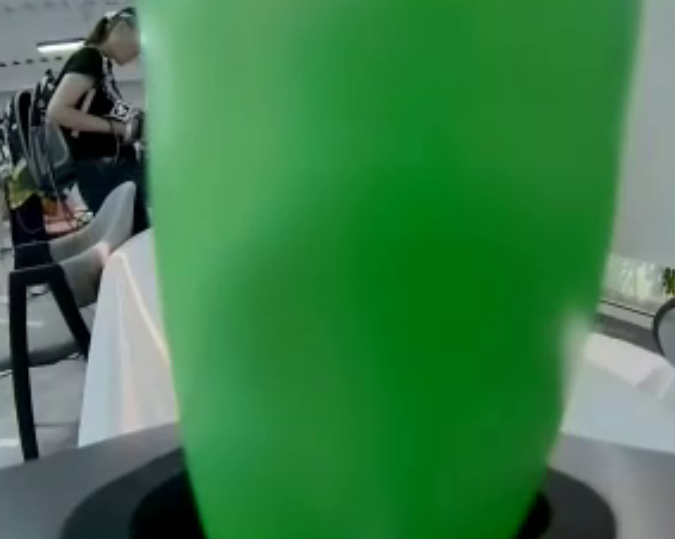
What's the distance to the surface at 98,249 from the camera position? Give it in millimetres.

733mm

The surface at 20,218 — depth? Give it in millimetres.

2277mm

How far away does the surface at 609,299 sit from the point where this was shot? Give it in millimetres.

723mm

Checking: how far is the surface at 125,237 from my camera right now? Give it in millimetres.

848mm

